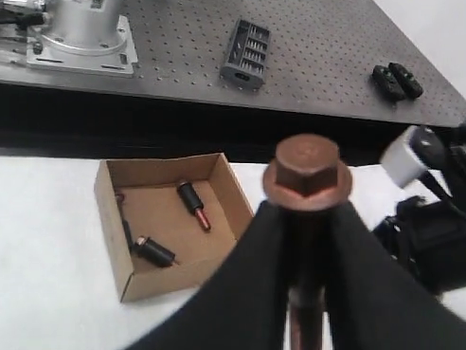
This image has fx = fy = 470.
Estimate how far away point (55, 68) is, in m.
0.578
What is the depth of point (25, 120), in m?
0.576
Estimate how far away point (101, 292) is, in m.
0.445
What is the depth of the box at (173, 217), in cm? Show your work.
True size ≈ 15.3 cm
Edges: (104, 234), (246, 200)
Size in the image = √((246 − 104)² + (234 − 200)²) = 146 px
Depth = focal length × true size ÷ size in the image = 470 × 15.3 ÷ 146 = 49.3 cm
